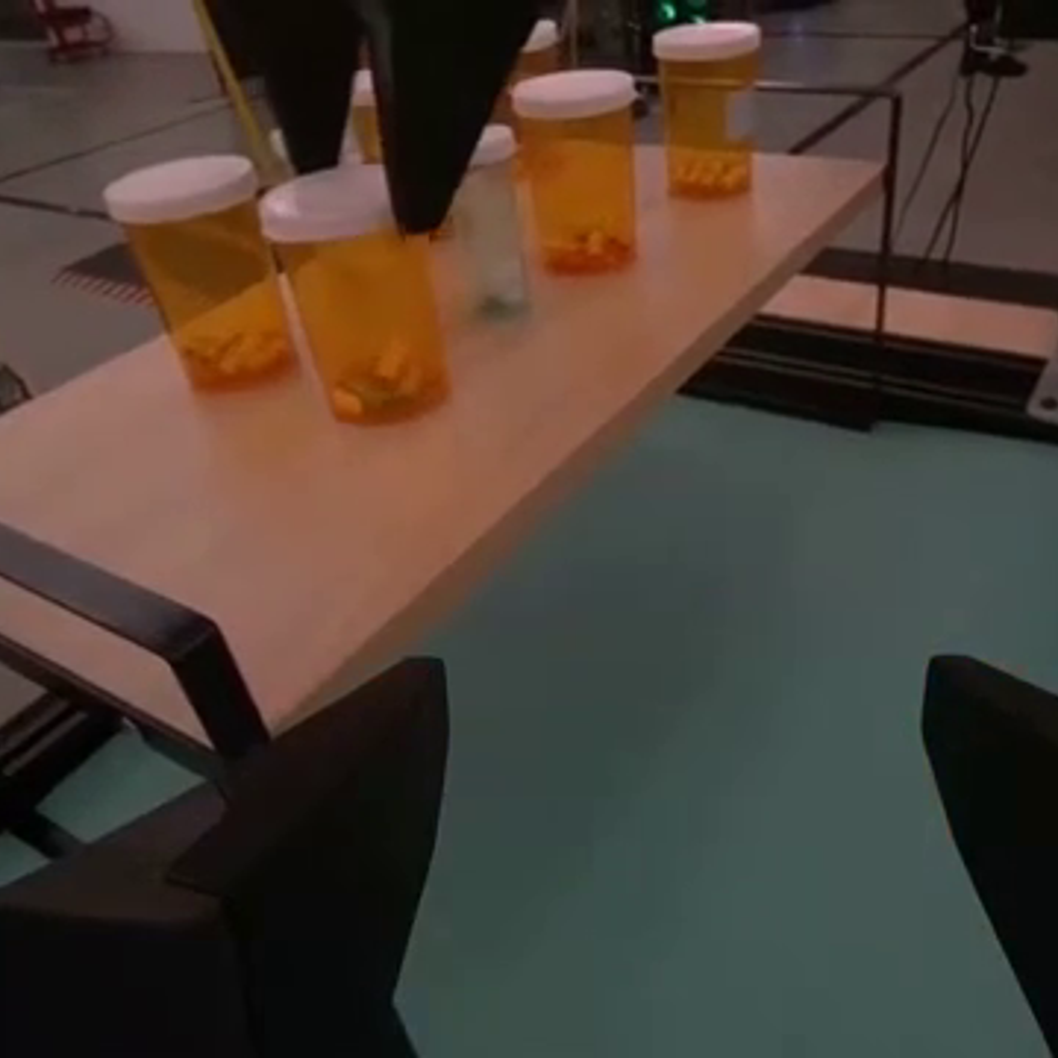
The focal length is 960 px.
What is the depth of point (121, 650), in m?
0.216
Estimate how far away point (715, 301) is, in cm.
34.0
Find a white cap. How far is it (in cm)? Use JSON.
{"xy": [186, 189], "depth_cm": 28.4}
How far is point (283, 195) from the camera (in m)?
0.260
